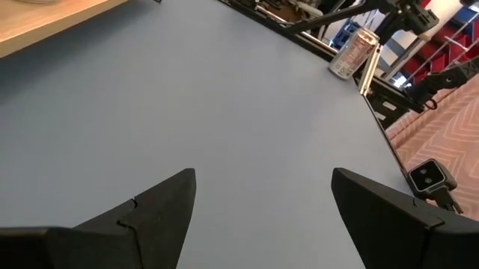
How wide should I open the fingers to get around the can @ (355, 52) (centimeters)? 6.6 cm.
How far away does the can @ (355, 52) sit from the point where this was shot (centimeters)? 59.4 cm.
